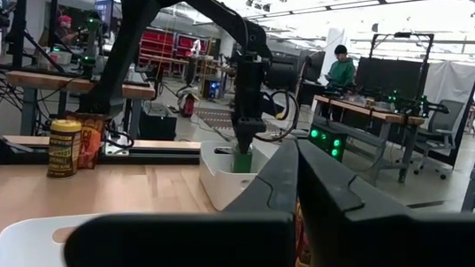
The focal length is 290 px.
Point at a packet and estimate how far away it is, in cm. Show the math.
Pixel: (92, 121)
Endpoints: (80, 168), (86, 114)
Size in the image = sqrt((86 - 80)^2 + (168 - 114)^2) = 54 px
Physical size: about 11.7 cm
Distance = focal length * physical size / size in the image = 290 * 11.7 / 54 = 62.8 cm
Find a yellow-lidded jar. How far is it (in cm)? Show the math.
Pixel: (63, 146)
Endpoints: (62, 176), (66, 119)
Size in the image = sqrt((66 - 62)^2 + (176 - 119)^2) = 57 px
Physical size: about 11.2 cm
Distance = focal length * physical size / size in the image = 290 * 11.2 / 57 = 57.0 cm
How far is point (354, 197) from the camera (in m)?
0.065
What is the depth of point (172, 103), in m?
4.878
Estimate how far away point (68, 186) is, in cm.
53.2
